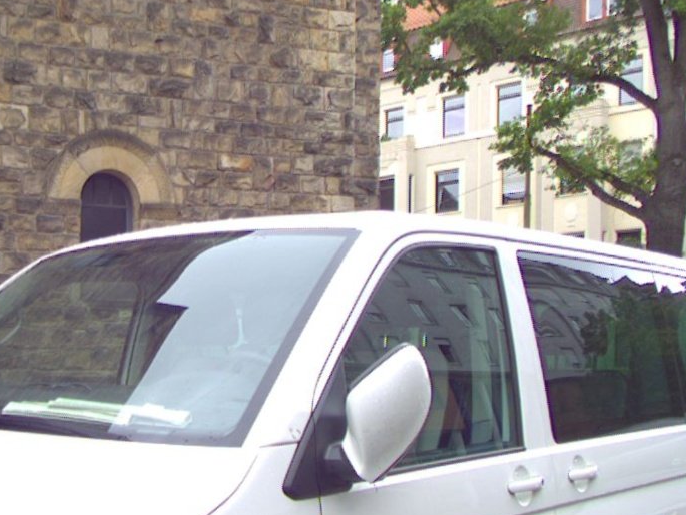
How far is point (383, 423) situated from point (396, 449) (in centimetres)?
41

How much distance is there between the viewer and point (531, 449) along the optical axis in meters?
3.03

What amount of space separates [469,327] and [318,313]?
99 cm

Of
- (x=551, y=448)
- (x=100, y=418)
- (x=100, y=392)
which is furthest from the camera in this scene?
(x=551, y=448)

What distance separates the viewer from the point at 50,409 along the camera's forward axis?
2324 millimetres

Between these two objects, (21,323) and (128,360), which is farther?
(128,360)

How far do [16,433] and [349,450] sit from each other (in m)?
1.31

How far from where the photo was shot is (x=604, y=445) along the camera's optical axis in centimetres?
342

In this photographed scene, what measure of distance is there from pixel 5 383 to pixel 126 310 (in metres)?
0.91

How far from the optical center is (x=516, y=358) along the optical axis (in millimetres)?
3095

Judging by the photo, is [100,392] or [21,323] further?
[21,323]

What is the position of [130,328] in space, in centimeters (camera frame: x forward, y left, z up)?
(401, 86, -27)

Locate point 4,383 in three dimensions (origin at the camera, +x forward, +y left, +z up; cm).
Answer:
(321, 113, -40)

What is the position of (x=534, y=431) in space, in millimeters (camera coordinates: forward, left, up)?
(2993, -517, -478)

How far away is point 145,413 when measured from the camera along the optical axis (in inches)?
88.7

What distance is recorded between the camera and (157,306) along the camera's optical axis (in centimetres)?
407

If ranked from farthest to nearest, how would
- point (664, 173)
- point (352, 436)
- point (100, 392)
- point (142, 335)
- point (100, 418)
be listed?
point (664, 173) → point (142, 335) → point (352, 436) → point (100, 392) → point (100, 418)

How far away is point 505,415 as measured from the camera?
307 cm

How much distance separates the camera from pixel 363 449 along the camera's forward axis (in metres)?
3.27

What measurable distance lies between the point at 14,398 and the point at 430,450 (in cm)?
131

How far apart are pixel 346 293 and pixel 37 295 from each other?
1.43 meters

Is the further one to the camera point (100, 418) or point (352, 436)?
point (352, 436)

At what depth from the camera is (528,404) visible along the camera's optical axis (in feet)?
10.1
